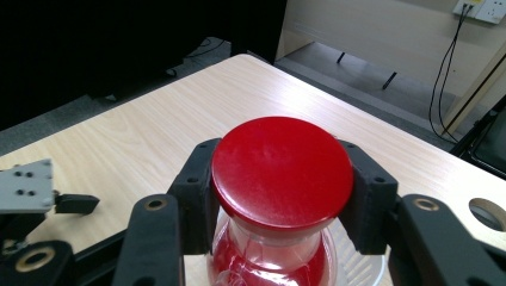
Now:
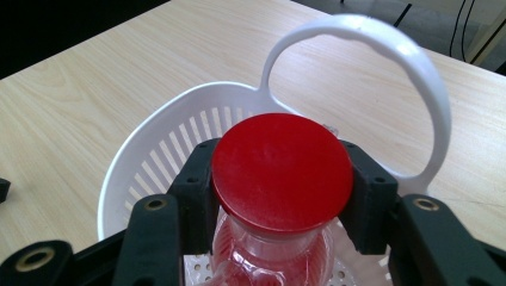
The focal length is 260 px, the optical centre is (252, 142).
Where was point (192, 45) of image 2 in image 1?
[221, 108]
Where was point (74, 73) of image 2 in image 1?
[133, 122]
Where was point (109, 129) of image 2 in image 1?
[162, 167]
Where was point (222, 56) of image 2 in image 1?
[243, 118]
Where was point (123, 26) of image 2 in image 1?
[168, 87]
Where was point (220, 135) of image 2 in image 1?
hidden
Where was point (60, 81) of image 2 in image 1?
[123, 127]
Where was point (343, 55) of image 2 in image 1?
[332, 125]
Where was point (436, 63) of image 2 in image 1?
[398, 137]
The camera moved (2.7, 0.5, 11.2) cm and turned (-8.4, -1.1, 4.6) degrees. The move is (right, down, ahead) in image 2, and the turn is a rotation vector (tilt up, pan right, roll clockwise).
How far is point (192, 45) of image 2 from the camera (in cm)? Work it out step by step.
Match in image 1: (221, 108)
Lens distortion: small
Without the rotation = (221, 108) rotated by (8.4, 1.1, -4.6) degrees = (221, 71)
Shift in x = 221 - 192 = 29 px
Pixels from centre = 221 - 252 = -31 px
Depth = (focal length * move right - pixels from centre * move ahead) / shift = (260 * 2.7 - (-31) * 11.2) / 29 = (702 - (-347.2)) / 29 = 1049.2 / 29 = 36.2 cm
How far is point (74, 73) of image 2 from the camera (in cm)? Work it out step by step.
Match in image 1: (133, 122)
Lens distortion: small
Without the rotation = (133, 122) rotated by (8.4, 1.1, -4.6) degrees = (134, 93)
Shift in x = 134 - 74 = 60 px
Pixels from centre = 134 - 252 = -118 px
Depth = (focal length * move right - pixels from centre * move ahead) / shift = (260 * 2.7 - (-118) * 11.2) / 60 = (702 - (-1321.6)) / 60 = 2023.6 / 60 = 33.7 cm
